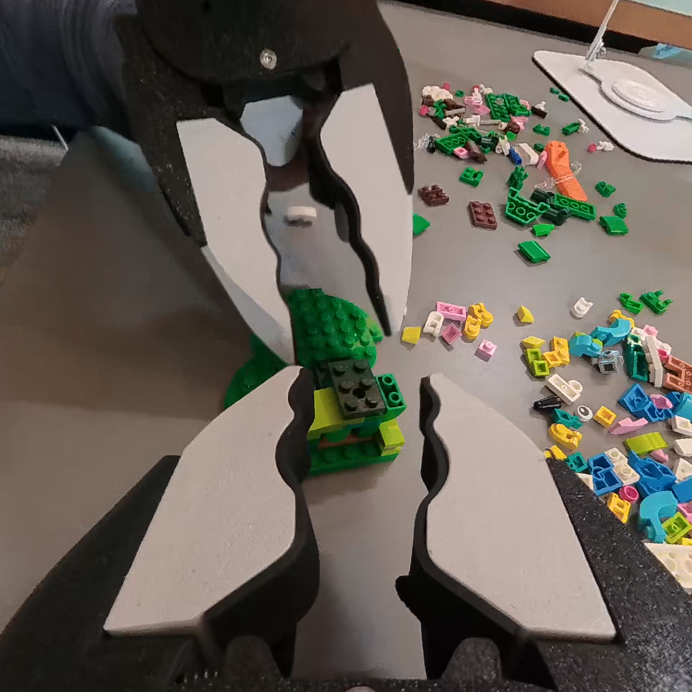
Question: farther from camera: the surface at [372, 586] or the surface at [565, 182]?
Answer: The surface at [565, 182].

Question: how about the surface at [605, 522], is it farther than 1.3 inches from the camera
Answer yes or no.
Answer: Yes.

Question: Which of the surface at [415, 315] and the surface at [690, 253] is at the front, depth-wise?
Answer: The surface at [415, 315].

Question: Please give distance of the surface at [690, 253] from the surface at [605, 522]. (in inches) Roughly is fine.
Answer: 14 inches.

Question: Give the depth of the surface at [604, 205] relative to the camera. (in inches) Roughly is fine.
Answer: 14 inches.

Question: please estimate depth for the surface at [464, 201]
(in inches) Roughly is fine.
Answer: 13 inches.

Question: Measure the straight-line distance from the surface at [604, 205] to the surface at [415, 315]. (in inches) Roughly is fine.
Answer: 9 inches.

